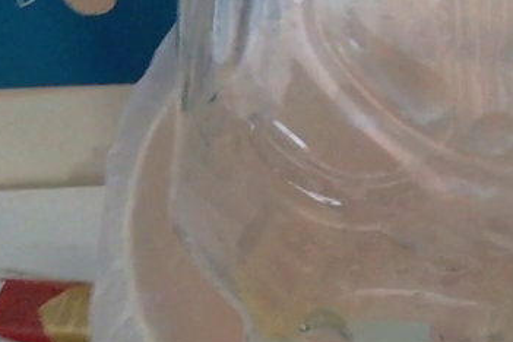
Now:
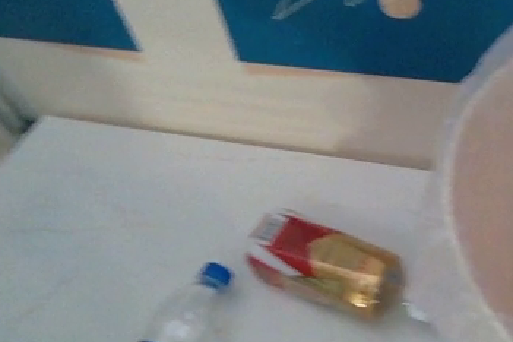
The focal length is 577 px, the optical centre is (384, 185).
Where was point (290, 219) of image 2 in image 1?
[6, 284]
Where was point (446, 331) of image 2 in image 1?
out of view
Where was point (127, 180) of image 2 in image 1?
out of view
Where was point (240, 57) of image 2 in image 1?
out of view
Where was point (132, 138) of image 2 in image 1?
out of view
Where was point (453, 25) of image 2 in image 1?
[164, 15]
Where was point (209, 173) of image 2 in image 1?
out of view
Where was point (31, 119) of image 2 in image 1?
out of view
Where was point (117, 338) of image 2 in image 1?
out of view
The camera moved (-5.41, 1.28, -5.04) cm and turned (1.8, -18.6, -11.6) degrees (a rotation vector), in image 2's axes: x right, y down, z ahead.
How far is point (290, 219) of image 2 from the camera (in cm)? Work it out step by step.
In image 1: (6, 284)
Lens distortion: small
With the camera's turn undone = (6, 284) rotated by (-1.8, 18.6, 11.6) degrees = (220, 237)
Shift in x = 220 - 290 = -70 px
Pixels from centre = 220 - 384 = -164 px
Depth = (focal length * move right - pixels from centre * move ahead) / shift = (577 * (-5.41) - (-164) * (-5.04)) / (-70) = (-3121.57 - 826.56) / (-70) = -3948.13 / (-70) = 56.4 cm
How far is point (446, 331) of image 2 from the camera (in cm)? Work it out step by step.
In image 1: out of view, so can't triangulate
Estimated depth: about 23.6 cm
